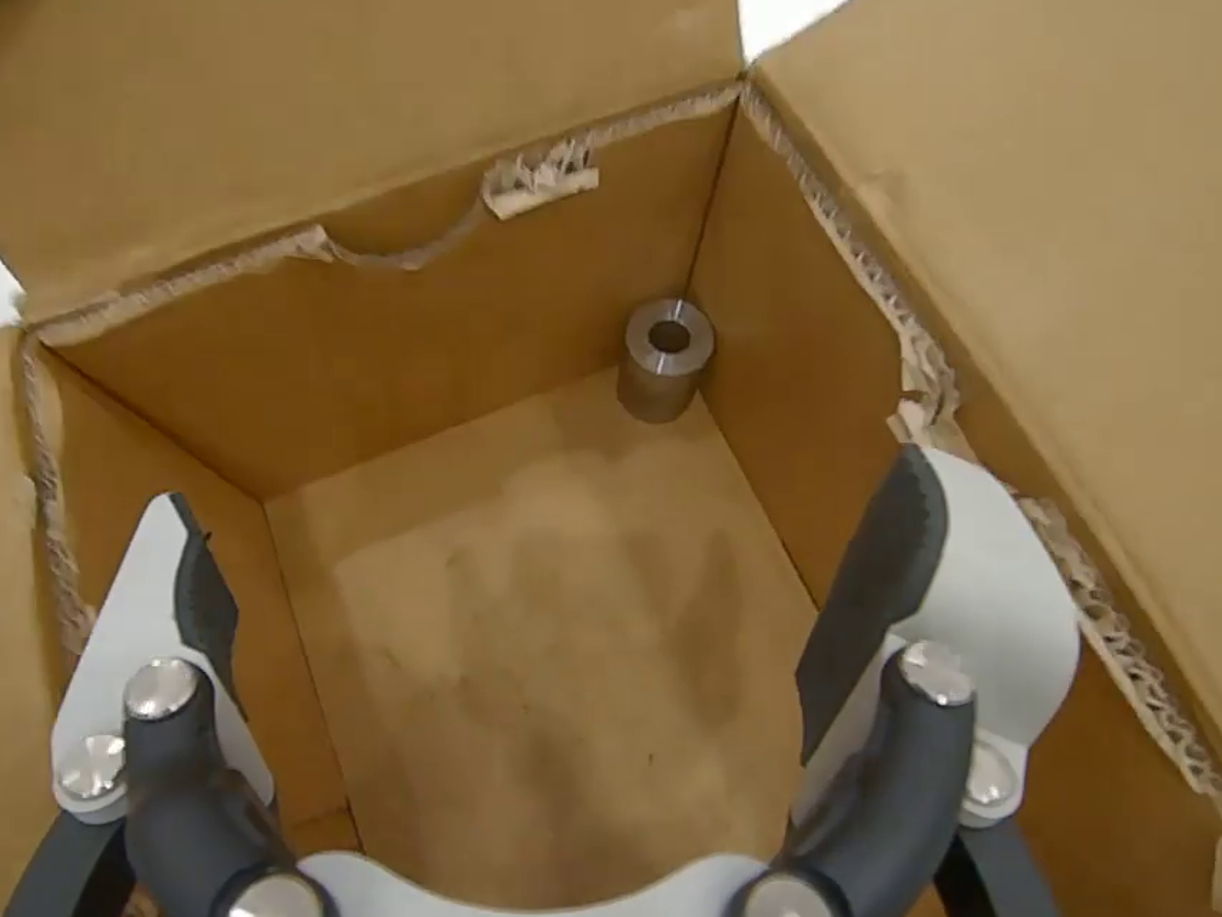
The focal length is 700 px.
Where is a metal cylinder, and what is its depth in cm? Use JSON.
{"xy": [671, 333], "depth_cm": 30.9}
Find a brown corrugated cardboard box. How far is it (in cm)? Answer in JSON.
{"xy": [1090, 207], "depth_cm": 17.7}
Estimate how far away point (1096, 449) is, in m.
0.167
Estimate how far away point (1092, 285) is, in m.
0.174
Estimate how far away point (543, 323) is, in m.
0.293
